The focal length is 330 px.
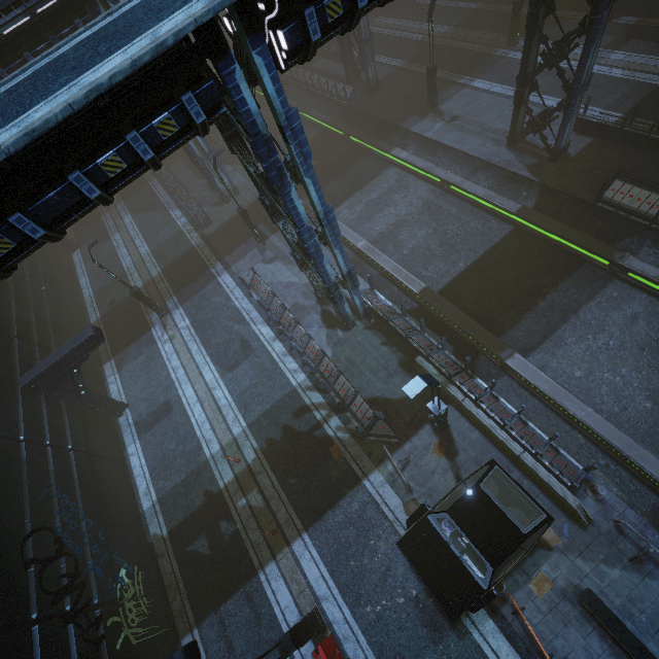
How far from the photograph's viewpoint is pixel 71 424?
14.5m

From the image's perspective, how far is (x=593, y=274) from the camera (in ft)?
48.8

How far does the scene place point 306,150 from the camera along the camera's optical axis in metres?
8.79

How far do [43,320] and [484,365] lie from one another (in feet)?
74.1

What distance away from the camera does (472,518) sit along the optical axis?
29.8ft

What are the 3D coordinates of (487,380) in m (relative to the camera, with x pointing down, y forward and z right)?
(2.10, 13.57, 6.51)

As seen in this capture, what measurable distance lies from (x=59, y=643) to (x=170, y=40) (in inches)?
565

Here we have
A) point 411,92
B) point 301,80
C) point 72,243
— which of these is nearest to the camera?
point 411,92

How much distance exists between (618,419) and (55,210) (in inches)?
704

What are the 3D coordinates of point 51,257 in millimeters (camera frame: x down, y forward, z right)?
(-5277, 24297, -20463)

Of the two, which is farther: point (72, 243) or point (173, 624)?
point (72, 243)

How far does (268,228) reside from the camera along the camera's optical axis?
2150 cm

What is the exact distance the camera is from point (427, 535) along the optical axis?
9.63 m

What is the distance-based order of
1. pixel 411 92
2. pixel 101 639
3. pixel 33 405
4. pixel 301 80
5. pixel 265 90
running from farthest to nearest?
pixel 301 80
pixel 411 92
pixel 33 405
pixel 101 639
pixel 265 90

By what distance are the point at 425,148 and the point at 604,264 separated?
41.6 feet

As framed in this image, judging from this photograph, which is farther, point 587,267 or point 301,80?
point 301,80

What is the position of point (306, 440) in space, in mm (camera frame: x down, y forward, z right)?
(4701, 13992, -984)

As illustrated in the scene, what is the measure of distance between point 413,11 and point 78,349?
38737 mm

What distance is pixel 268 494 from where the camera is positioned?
44.0 ft

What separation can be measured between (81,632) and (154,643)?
114 inches

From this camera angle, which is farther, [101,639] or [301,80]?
[301,80]

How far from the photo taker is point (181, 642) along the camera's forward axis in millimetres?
11805

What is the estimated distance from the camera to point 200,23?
5578 millimetres
